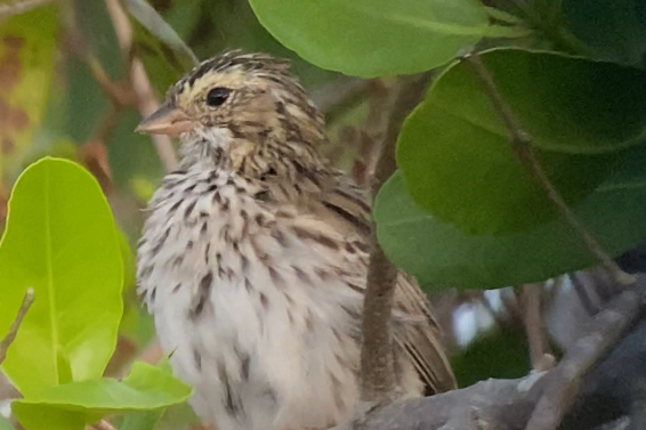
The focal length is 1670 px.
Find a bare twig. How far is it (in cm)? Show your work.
Position in the image: (380, 264)
Opposite edges: (371, 398), (403, 83)
Apparent size = √((403 - 371)² + (398 - 83)²) = 317 px
Actual size ≈ 6.3 cm
Depth = focal length · actual size / apparent size = 1670 · 6.3 / 317 = 33.2 cm
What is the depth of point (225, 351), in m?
0.423
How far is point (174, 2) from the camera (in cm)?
38.3
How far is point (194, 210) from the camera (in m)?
0.432
